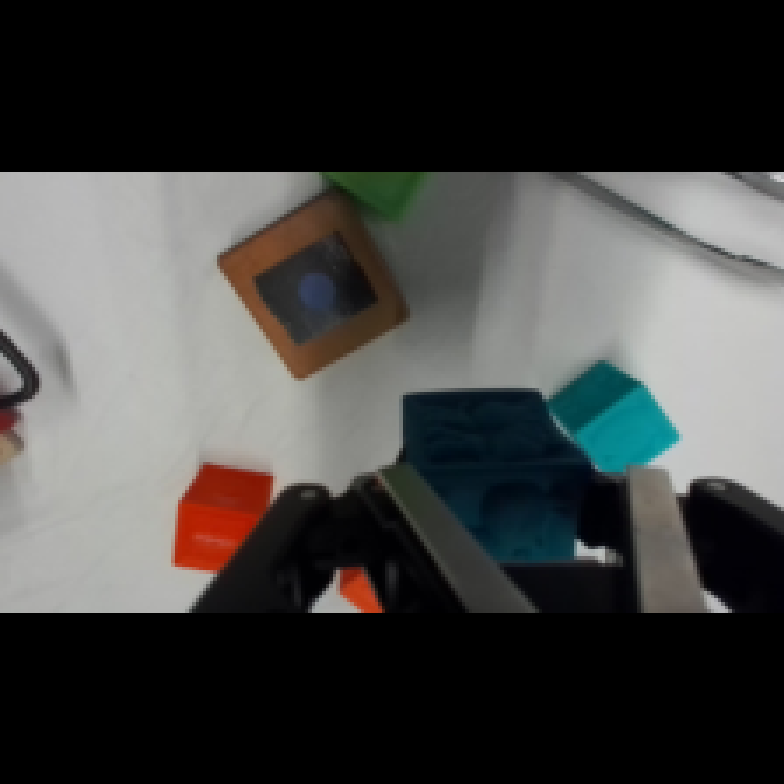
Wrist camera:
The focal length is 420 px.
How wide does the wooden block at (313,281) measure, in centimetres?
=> It's about 8.8 cm across.
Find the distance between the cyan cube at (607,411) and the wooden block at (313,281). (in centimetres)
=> Close to 21.1 cm.
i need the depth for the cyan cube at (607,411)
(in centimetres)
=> 28.5 cm.
